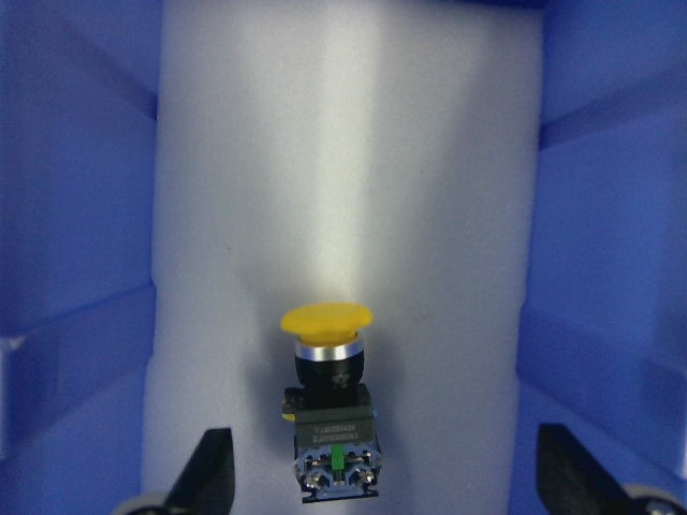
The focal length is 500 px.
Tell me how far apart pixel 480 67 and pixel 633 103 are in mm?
80

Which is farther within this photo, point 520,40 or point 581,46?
point 520,40

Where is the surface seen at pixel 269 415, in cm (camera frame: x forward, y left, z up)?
(23.2, 3.5, -7.4)

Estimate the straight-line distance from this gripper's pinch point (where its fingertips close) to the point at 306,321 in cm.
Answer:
6.7

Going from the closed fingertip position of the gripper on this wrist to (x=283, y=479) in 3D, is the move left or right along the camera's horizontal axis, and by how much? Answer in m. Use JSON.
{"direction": "left", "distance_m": 0.041}

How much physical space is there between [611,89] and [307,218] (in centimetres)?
13.1

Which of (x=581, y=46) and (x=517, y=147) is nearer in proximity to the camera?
(x=581, y=46)

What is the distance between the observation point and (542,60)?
23.1 centimetres

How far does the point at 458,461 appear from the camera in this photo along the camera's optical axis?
0.784ft

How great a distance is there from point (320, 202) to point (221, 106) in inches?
2.40

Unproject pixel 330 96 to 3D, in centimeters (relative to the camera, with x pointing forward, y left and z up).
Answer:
(22.7, 0.7, 7.4)

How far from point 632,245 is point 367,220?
10.8 centimetres

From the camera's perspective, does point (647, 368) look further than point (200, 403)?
No

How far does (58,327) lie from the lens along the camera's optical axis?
142 millimetres

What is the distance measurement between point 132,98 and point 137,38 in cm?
2.3

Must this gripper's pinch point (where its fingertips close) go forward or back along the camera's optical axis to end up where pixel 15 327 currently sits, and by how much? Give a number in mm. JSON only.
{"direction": "back", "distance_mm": 37}

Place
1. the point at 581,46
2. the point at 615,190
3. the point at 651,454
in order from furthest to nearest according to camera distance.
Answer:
1. the point at 581,46
2. the point at 615,190
3. the point at 651,454

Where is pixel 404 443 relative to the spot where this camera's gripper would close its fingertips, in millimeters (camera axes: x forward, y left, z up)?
(77, -16, -31)

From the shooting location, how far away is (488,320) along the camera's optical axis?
0.775 ft

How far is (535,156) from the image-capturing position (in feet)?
0.765

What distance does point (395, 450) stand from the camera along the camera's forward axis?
23.7cm

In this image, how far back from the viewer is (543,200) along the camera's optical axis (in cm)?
22.6

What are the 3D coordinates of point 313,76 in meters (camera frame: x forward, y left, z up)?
(0.226, 0.014, 0.082)

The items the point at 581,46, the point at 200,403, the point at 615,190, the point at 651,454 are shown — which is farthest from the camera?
the point at 200,403

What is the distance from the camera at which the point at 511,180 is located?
0.233m

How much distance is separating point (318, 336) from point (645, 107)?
0.143m

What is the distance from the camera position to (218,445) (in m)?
0.133
